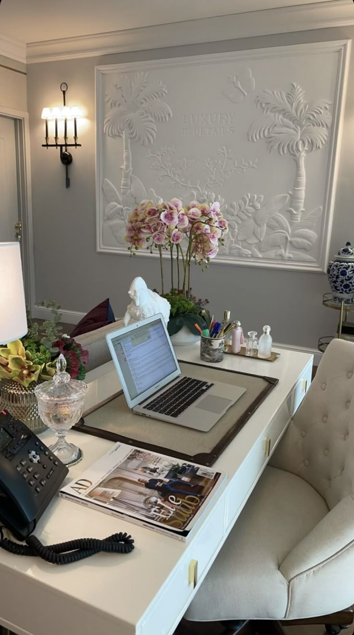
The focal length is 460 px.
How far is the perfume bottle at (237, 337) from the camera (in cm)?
185.7
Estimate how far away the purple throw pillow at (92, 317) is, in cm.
234.2
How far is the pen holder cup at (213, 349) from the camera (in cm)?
174.1
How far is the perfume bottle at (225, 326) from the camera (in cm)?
188.5
